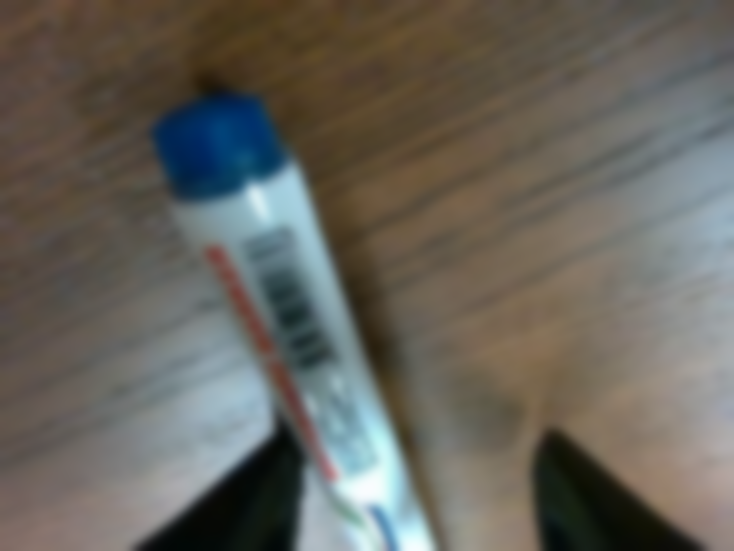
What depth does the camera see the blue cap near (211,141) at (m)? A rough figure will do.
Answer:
0.05
